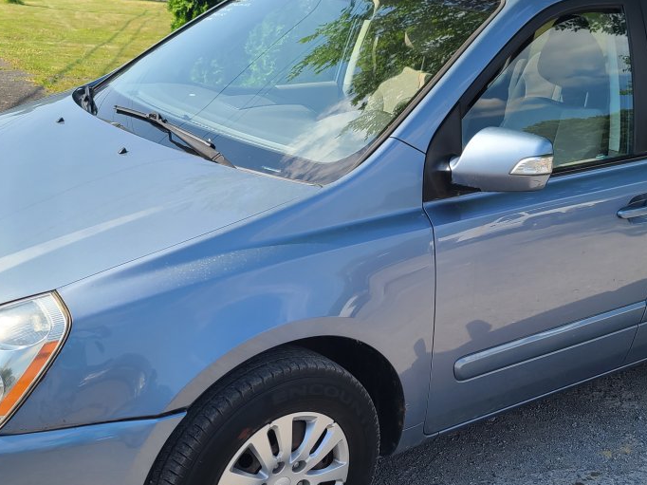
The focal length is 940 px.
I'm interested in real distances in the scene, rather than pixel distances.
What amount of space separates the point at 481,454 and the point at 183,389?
5.44 ft

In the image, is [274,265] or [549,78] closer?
[274,265]

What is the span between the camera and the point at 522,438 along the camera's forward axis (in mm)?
3786

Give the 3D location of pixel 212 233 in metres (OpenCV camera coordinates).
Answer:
(-0.29, -0.02, 2.54)

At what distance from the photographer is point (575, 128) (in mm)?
3314

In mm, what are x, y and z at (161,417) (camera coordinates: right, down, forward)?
(-406, 441, 2377)

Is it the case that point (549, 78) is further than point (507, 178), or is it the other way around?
point (549, 78)

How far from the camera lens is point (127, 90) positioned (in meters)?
3.68

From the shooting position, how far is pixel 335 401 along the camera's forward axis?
2.69m

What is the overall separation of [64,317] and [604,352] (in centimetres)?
213

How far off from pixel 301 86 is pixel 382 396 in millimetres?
1100

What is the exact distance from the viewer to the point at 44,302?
233cm

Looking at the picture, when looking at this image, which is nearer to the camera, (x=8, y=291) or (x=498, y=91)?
(x=8, y=291)

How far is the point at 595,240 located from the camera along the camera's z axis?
327cm

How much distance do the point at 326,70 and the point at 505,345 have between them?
1.15 metres

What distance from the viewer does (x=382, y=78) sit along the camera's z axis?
3.15m

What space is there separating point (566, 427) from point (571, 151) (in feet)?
4.20

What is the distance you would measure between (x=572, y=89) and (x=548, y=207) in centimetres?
49

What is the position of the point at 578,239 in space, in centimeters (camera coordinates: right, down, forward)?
(89, -1, 321)

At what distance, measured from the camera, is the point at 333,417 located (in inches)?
107

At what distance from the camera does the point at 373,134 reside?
2.91 meters
